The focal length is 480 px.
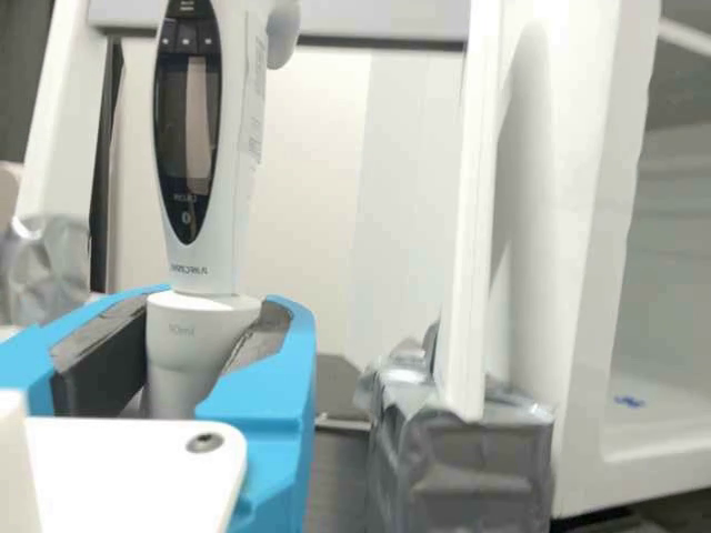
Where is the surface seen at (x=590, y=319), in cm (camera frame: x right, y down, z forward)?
(13.9, 3.2, 29.4)

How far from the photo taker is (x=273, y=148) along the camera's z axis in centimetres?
109.3

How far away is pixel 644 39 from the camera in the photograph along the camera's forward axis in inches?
11.13

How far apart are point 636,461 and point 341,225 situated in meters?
0.831

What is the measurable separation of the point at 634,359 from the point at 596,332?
1.050 feet

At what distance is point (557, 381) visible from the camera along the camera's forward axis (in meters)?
0.301

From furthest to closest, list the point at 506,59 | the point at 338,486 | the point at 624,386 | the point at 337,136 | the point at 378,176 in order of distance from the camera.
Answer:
1. the point at 337,136
2. the point at 378,176
3. the point at 624,386
4. the point at 338,486
5. the point at 506,59

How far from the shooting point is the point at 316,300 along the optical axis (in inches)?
43.59

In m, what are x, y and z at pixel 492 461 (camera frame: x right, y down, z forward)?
(0.073, 0.109, 0.271)

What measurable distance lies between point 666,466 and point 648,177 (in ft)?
1.194

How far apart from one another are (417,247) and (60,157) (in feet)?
0.916

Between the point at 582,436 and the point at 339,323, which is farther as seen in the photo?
the point at 339,323

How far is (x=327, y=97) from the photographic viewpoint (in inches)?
42.24

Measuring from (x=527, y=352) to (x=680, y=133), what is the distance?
1.240 ft

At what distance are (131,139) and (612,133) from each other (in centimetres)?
107.8

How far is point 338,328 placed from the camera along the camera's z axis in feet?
3.616

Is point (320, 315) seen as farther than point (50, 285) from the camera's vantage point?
Yes

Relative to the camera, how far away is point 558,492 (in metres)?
0.301

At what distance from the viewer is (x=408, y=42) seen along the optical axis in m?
0.315

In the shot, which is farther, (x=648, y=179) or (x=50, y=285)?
(x=648, y=179)

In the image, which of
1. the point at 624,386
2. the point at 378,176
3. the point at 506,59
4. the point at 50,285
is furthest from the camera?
the point at 378,176

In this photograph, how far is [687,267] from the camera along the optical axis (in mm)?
523

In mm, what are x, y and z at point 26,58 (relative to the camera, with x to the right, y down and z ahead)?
(-669, -418, 979)
